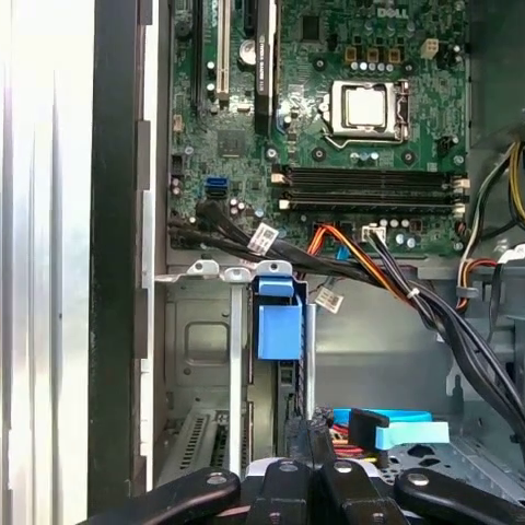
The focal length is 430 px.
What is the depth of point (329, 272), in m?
0.30
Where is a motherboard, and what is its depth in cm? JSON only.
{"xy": [318, 109], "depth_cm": 35.5}
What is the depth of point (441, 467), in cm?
30.2
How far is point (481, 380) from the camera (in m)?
0.25
